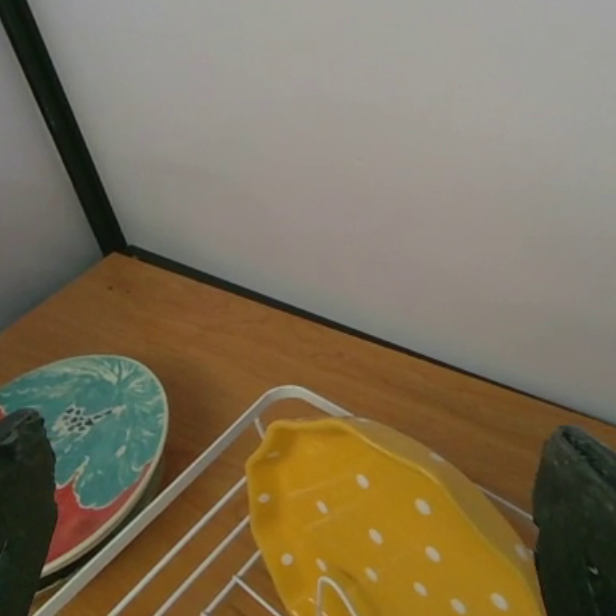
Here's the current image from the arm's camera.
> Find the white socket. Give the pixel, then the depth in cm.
not in view
> Is the yellow plate located at x=389, y=523 left or right of the gripper, and by how much?
4.4 cm to the right
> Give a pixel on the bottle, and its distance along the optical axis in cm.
not in this picture
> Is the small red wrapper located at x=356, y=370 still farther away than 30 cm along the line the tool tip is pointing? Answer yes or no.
not in this picture
